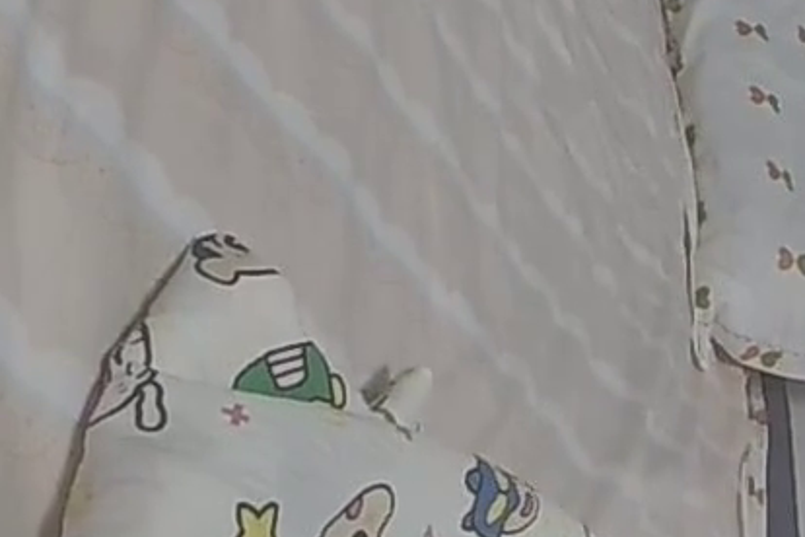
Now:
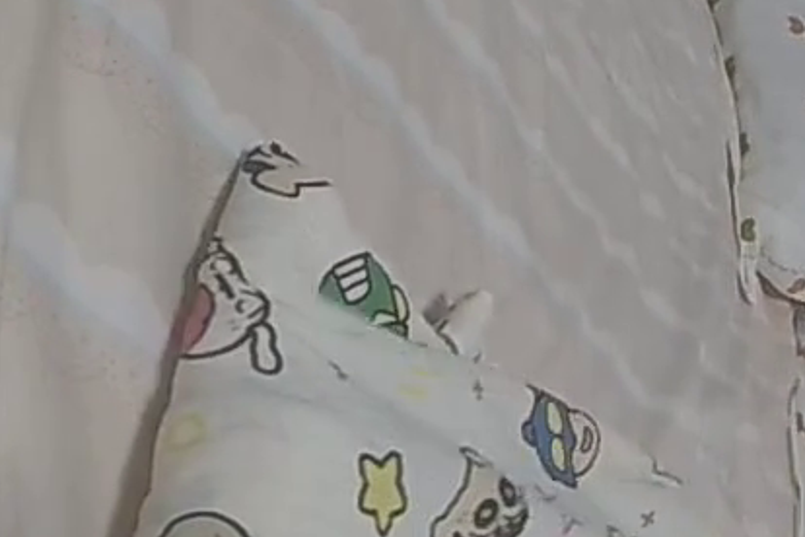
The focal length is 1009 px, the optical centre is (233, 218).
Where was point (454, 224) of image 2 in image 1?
[401, 301]
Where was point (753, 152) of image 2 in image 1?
[709, 220]
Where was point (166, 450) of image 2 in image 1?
[104, 530]
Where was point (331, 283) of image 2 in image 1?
[265, 367]
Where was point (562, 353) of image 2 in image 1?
[506, 425]
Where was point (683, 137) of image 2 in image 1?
[638, 206]
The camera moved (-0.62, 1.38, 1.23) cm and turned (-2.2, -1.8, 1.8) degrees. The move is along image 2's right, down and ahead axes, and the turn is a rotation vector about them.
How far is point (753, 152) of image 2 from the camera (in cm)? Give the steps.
Match in image 1: (709, 220)
Lens distortion: too large to triangulate
Estimated depth ~ 91.2 cm
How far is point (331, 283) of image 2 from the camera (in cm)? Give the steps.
Match in image 1: (265, 367)
Lens distortion: small
With the camera's turn undone = (265, 367) rotated by (2.2, 1.8, -1.8) degrees = (301, 326)
Disparity in y = 326 - 283 = 43 px
Pixels from centre = 326 - 218 = 108 px
Depth = (focal length * move down - pixels from centre * move ahead) / disparity = (1009 * 1.38 - 108 * 1.23) / 43 = (1392.42 - 132.84) / 43 = 1259.58 / 43 = 29.3 cm
